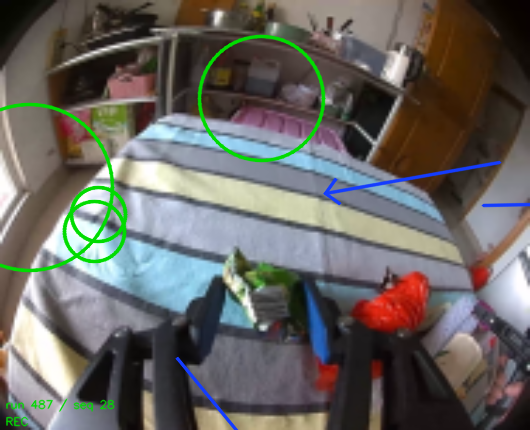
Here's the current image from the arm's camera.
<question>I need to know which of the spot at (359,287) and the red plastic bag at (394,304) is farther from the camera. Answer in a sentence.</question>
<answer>The spot at (359,287) lies farther out.</answer>
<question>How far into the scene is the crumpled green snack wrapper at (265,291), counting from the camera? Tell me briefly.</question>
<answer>Approximately 9.4 cm.</answer>
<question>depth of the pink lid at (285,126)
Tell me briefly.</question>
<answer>Roughly 84.3 cm from the viewpoint.</answer>
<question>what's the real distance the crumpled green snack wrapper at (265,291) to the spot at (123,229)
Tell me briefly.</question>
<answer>Approximately 12.6 cm.</answer>
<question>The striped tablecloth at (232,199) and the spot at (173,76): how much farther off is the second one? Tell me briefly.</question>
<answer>Estimated 39.1 cm.</answer>
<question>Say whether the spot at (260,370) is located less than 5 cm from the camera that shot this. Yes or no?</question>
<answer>no</answer>
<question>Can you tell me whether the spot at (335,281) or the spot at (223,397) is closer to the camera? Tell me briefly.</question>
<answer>Going with the spot at (223,397).</answer>
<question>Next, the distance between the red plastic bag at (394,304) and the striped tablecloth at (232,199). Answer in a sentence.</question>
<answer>It's about 16.1 cm.</answer>
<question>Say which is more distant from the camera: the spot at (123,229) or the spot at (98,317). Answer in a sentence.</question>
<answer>The spot at (123,229) is the more distant one.</answer>
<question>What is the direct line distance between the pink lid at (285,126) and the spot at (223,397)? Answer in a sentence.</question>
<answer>The distance is about 95.0 cm.</answer>
